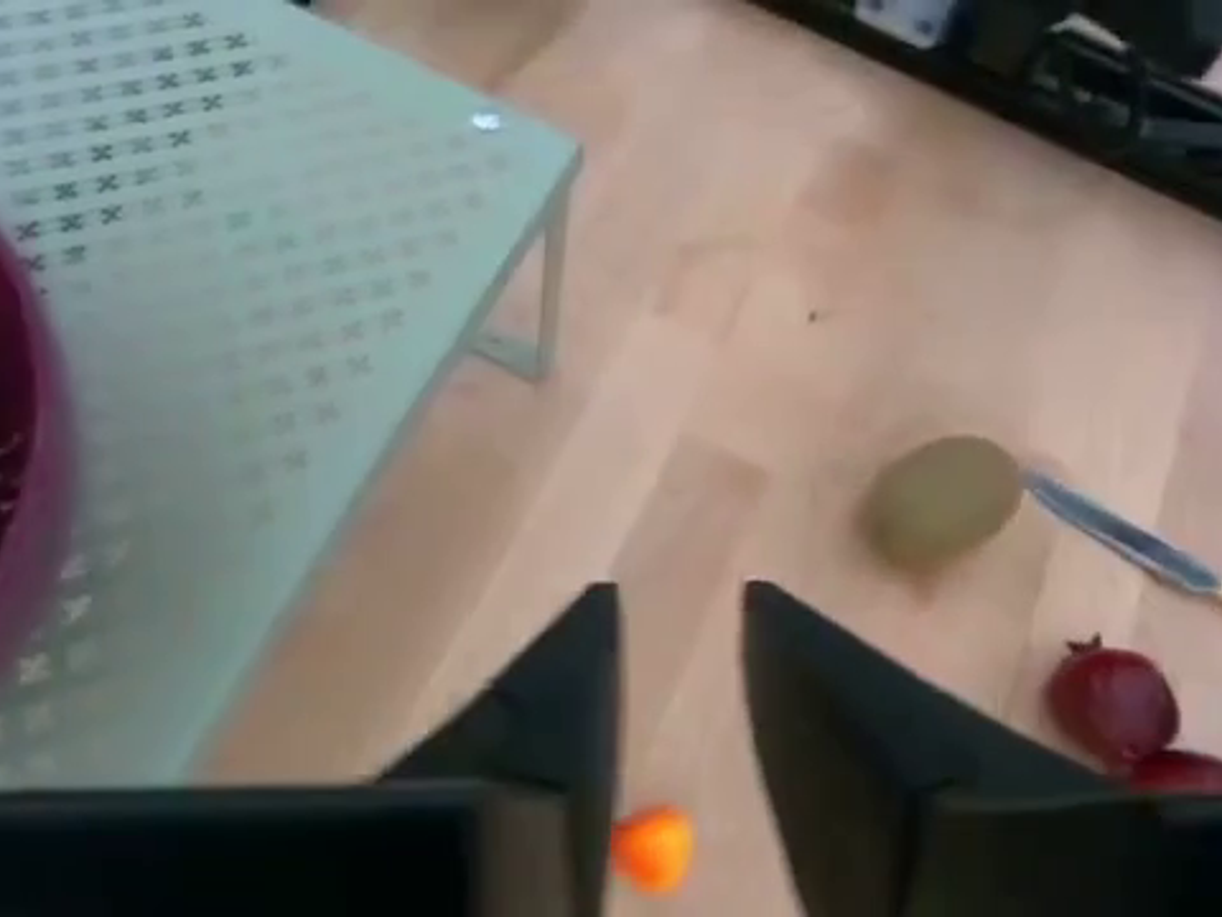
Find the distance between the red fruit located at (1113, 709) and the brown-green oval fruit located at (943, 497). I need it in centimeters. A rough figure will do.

About 11 cm.

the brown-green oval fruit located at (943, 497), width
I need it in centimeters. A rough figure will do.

About 5 cm.

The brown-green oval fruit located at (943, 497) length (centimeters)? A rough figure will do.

About 7 cm.

